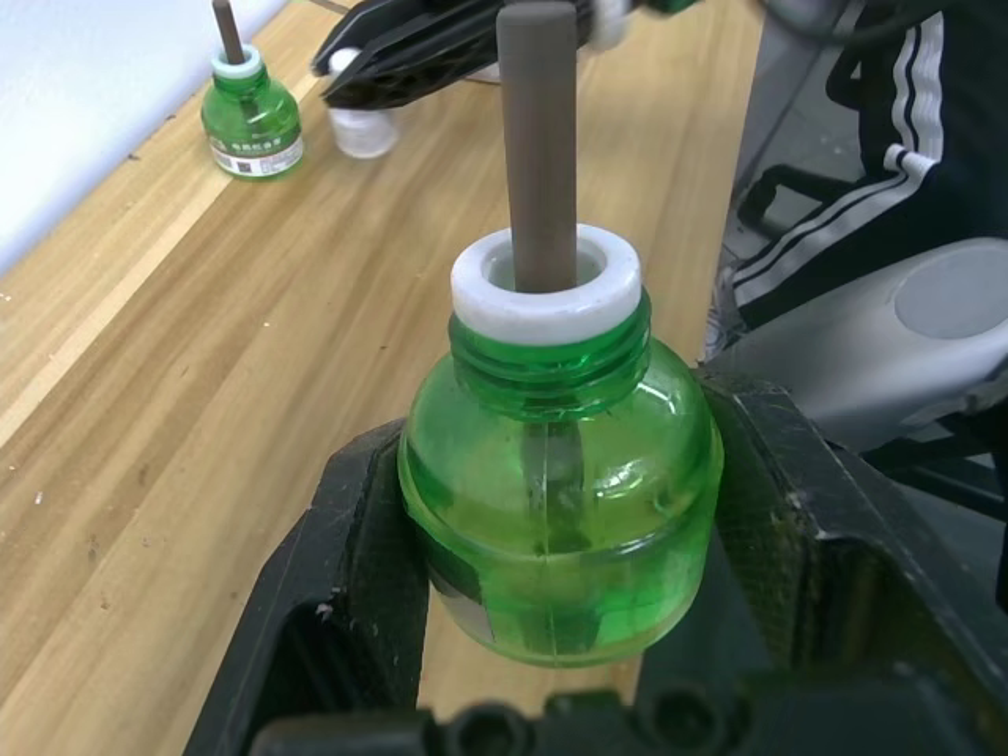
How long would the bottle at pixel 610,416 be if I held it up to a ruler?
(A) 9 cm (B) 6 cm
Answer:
(B)
